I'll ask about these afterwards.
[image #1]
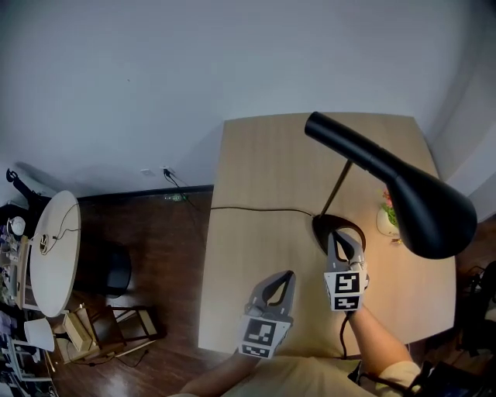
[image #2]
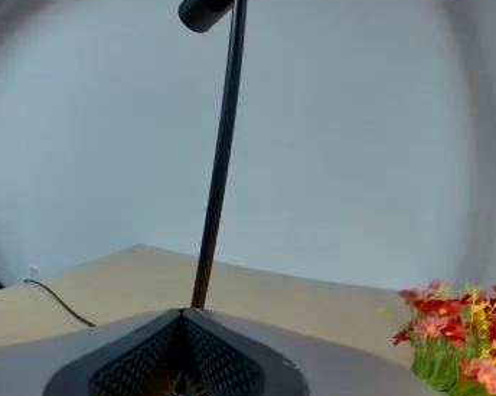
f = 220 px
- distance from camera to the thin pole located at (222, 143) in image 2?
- about 160 millimetres
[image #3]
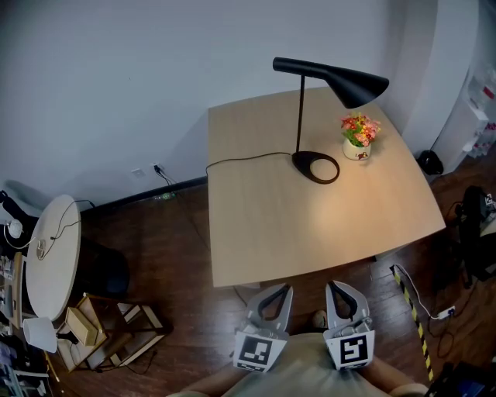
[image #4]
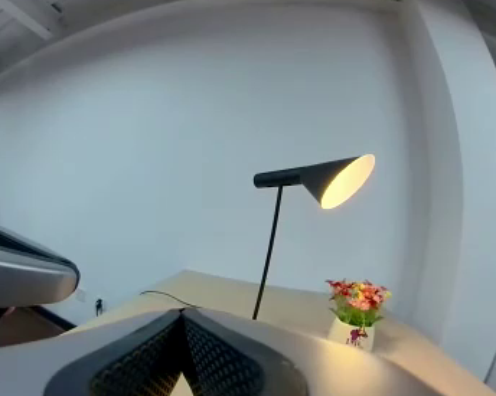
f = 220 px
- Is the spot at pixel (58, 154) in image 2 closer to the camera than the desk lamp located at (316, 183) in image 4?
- nope
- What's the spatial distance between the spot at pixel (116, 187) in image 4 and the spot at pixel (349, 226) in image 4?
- about 1368 millimetres
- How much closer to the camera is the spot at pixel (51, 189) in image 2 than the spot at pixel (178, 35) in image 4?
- 506 millimetres
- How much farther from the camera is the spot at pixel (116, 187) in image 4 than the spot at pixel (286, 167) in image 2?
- 524 millimetres
